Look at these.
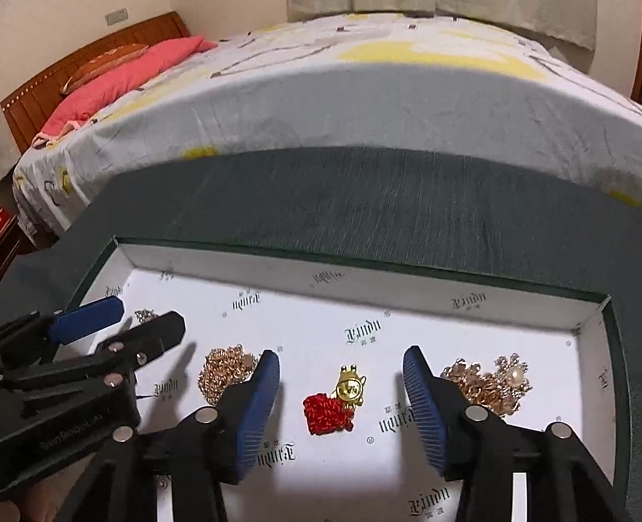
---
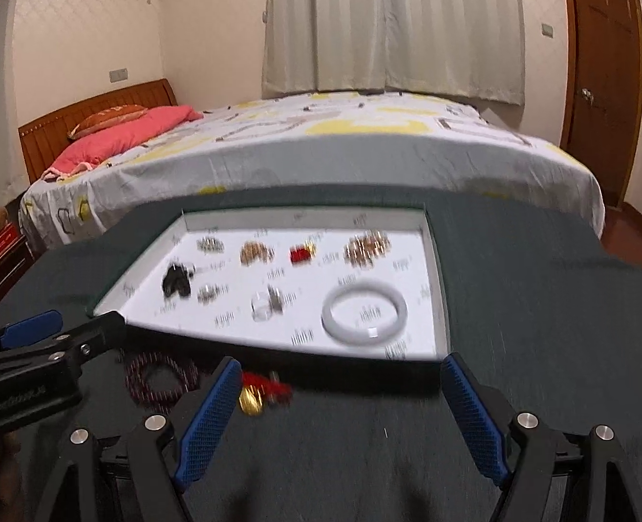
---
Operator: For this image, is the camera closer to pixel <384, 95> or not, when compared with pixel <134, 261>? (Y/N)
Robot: N
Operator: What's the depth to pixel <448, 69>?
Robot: ~138.9cm
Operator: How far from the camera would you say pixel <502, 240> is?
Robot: ~32.6cm
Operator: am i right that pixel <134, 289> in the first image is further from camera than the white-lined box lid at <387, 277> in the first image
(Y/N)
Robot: Y
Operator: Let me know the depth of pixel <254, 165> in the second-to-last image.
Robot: ~32.2cm
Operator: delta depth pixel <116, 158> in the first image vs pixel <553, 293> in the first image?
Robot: ~35.3cm
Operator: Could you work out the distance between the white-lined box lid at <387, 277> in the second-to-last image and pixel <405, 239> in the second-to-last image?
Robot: ~8.3cm
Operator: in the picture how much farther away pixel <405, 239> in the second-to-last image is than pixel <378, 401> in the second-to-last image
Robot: ~9.0cm
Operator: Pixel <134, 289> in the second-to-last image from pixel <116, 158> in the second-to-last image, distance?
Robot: ~43.2cm
